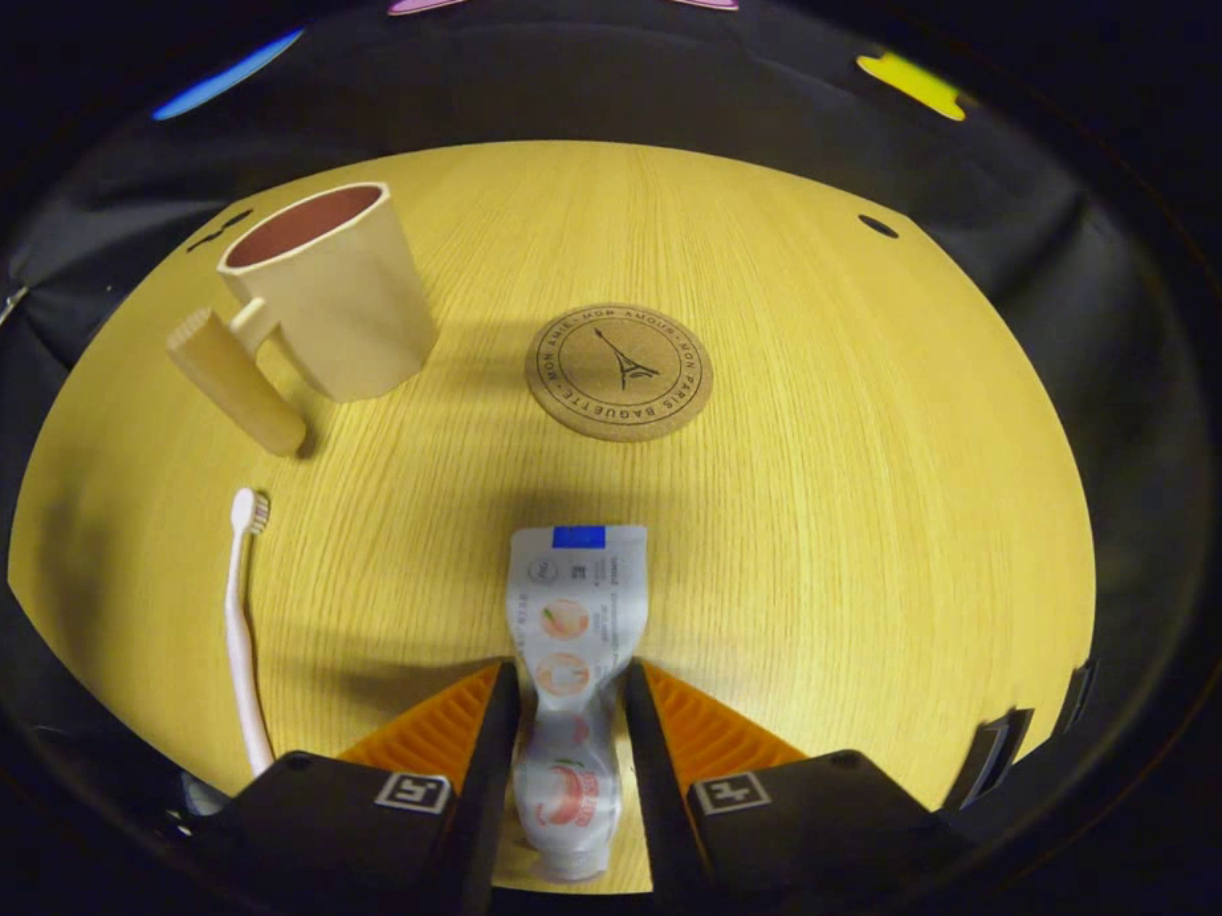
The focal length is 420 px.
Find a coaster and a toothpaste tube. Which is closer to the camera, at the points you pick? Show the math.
Coaster: pixel (618, 362), depth ≈ 20.6 cm
Toothpaste tube: pixel (571, 647), depth ≈ 13.6 cm
Compare the depths: 13.6 < 20.6
Closer to the camera: toothpaste tube
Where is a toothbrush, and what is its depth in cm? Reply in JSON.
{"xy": [247, 501], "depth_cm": 16.9}
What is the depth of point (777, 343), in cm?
21.9
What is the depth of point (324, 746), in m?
0.133
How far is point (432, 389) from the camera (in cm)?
20.7
